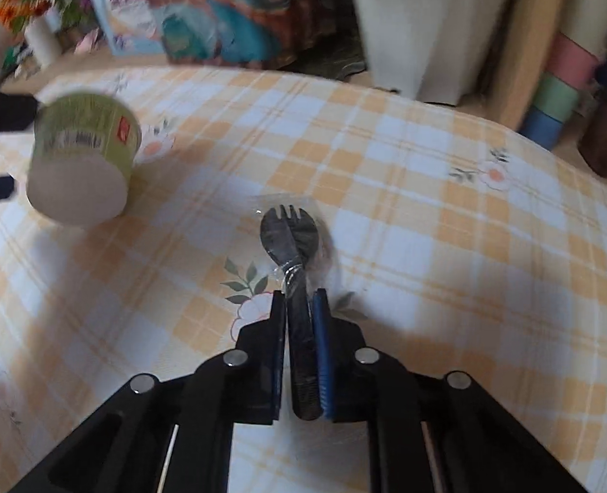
[request] In the actual world, the spot at pixel (116, 289) is how far from the spot at pixel (534, 192)? Reply in plain English.
[reply] Straight line: 28.4 centimeters.
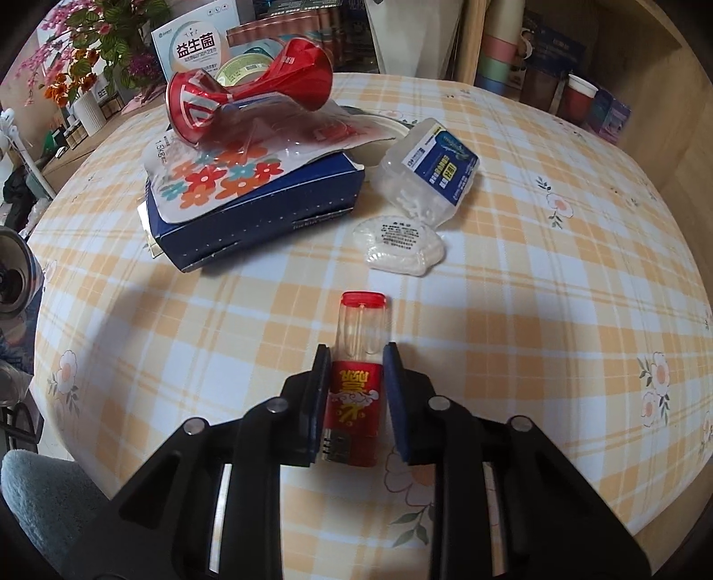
[request] In the actual world, the spot at pixel (208, 113) is how far from the spot at pixel (315, 438)? Reply in plain English.
[reply] Straight line: 15.1 centimeters.
